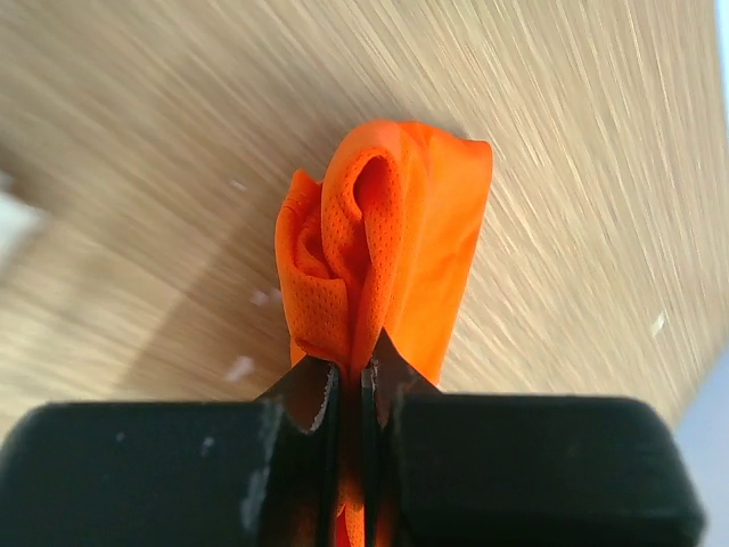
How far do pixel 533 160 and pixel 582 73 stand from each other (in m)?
0.07

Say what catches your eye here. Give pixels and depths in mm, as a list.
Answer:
- folded bright orange cloth t-shirt (399,228): 115 mm

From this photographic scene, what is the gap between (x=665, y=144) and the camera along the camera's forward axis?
0.42 m

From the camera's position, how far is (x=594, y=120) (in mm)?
349

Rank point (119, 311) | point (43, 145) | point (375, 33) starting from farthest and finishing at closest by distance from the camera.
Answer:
point (375, 33) > point (119, 311) > point (43, 145)

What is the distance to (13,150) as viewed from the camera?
0.527 feet

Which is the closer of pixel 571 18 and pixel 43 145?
pixel 43 145

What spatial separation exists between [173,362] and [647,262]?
478 millimetres

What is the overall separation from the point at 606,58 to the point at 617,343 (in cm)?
30.5

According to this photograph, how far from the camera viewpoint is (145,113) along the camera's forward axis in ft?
0.59

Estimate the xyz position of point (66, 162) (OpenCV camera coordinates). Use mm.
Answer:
(-115, -44, 170)

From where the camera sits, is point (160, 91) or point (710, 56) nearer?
point (160, 91)

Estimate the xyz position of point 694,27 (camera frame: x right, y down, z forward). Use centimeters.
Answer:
(29.1, -21.9, 39.2)

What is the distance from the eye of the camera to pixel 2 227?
0.484 feet

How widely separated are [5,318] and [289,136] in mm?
142

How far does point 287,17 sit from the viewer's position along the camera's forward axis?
20.0 centimetres

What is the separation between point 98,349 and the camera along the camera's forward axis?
0.20m

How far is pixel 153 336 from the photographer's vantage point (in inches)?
8.23
